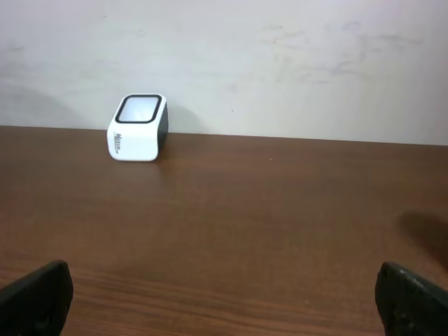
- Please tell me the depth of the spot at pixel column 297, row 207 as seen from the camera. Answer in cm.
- roughly 42.3 centimetres
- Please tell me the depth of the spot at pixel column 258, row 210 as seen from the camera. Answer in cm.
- roughly 41.7 centimetres
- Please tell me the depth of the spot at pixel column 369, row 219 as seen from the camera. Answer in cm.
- roughly 39.7 centimetres
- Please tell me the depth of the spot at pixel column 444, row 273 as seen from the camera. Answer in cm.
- roughly 31.7 centimetres
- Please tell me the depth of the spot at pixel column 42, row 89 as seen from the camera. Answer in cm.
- roughly 66.8 centimetres
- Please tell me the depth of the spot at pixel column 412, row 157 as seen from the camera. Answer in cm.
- roughly 55.3 centimetres
